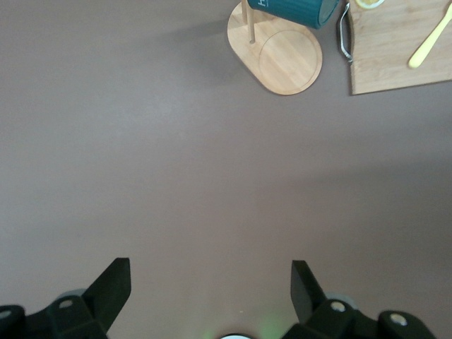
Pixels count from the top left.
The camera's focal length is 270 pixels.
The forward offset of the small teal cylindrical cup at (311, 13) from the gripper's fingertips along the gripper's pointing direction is 16.8 cm.
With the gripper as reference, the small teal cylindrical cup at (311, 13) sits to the right.
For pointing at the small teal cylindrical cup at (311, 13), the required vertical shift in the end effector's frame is up.
